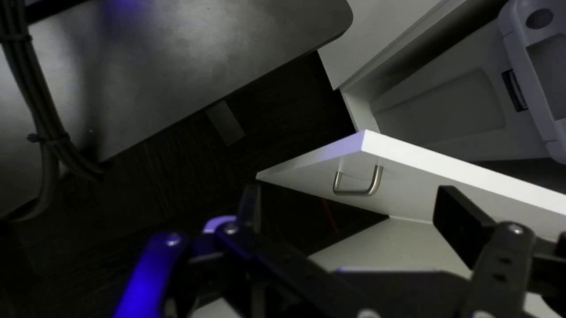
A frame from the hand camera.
Q1. Quick sanity check: point [51, 92] more than 10 cm out from the camera? True or false?
A1. True.

Q2. Next, the distance between point [51, 92] and point [189, 20]. [centimetres]
A2. Around 14 cm.

Q3. For this photo, is point [24, 289] or point [262, 243] closer to the camera?
A3. Point [262, 243].

Q4. point [457, 99] further than 42 cm from cam
True or false?
A4. True.

Q5. Depth of point [189, 20] from the viewer (centimetres)?
A5. Around 32 cm.

Q6. quick q: point [508, 275] farther from cam than point [372, 108]? True or false?
A6. False.

Q7. How far off is point [508, 275] from point [457, 99] (centimetres)?
A7. Around 73 cm.

Q8. Find the real distance, not the image one, between point [262, 243] and point [372, 108]. [centimetres]
A8. Around 106 cm.

